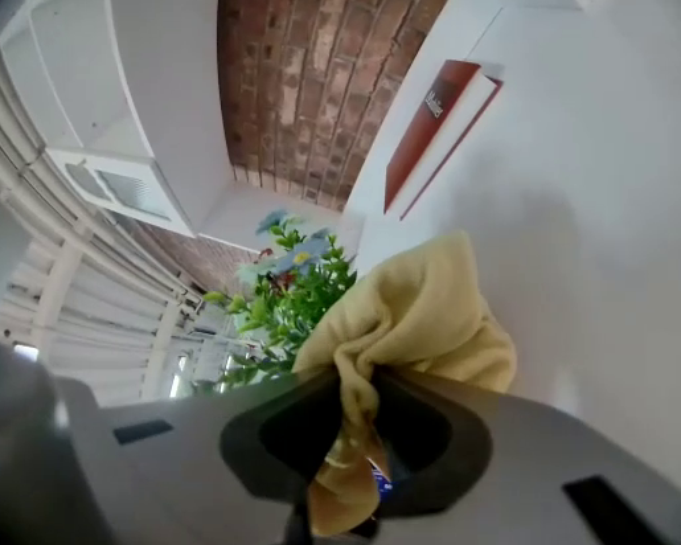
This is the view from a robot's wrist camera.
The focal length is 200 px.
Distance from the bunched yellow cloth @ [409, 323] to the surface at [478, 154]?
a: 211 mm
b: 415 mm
a: 211 mm
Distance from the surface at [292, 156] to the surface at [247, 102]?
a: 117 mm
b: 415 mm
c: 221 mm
c: 221 mm
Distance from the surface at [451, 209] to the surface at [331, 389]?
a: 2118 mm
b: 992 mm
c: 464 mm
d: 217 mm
d: 217 mm
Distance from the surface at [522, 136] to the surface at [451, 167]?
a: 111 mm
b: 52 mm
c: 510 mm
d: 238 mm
a: 111 mm
